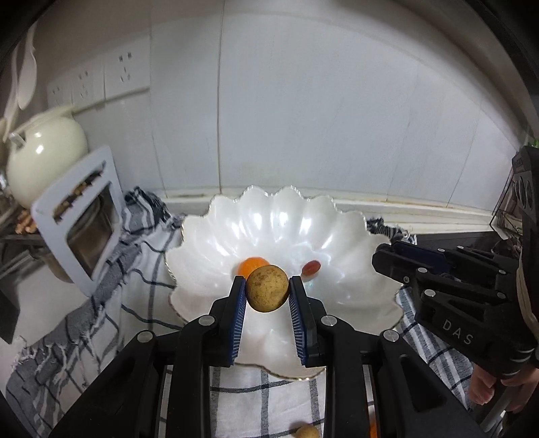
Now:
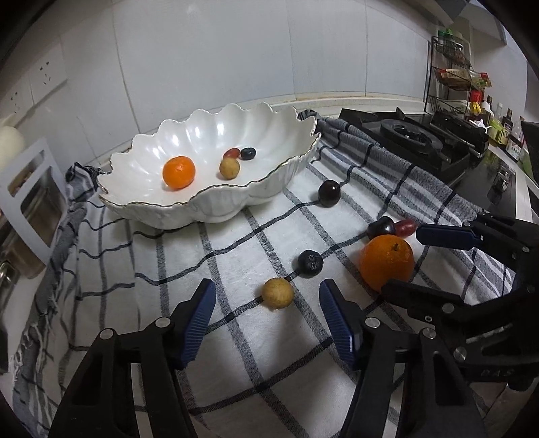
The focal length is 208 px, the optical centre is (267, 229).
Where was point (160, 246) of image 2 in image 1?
hidden
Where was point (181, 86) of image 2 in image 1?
[280, 152]
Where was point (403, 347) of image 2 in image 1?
on the gripper
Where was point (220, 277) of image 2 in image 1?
[268, 406]
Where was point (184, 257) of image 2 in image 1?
[240, 376]
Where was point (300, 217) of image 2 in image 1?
hidden
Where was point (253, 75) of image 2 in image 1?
[357, 165]
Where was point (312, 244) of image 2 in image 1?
hidden
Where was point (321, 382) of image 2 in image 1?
out of view
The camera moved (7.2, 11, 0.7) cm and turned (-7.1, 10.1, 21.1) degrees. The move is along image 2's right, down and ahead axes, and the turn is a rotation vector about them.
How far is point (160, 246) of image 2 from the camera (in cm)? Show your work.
In image 1: hidden, so can't triangulate
Depth ≈ 19.7 cm
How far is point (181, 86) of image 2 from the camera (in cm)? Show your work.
In image 1: (280, 152)
Lens distortion: too large to triangulate
Depth ≈ 28.7 cm
